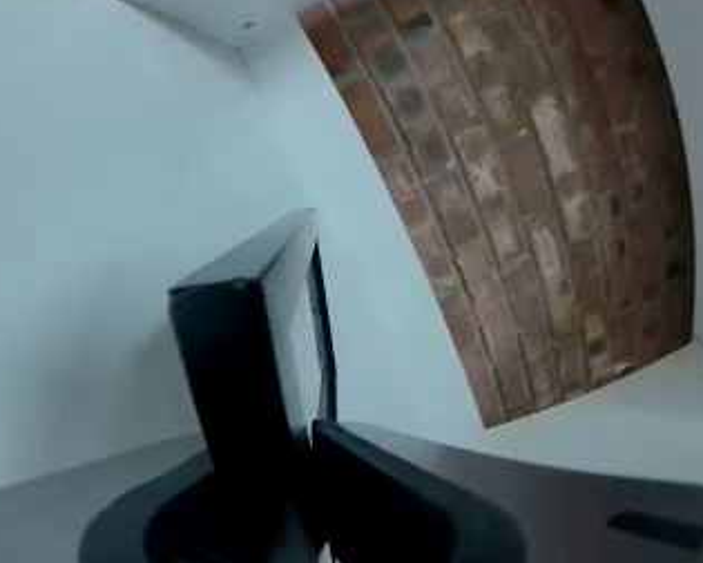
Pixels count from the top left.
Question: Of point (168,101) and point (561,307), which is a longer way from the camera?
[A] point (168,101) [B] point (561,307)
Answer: [B] point (561,307)

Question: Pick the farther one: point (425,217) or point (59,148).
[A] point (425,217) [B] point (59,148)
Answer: [A] point (425,217)

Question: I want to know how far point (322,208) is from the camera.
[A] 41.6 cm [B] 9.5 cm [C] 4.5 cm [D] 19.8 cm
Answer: [A] 41.6 cm

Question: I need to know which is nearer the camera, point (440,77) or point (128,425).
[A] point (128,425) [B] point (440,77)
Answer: [A] point (128,425)

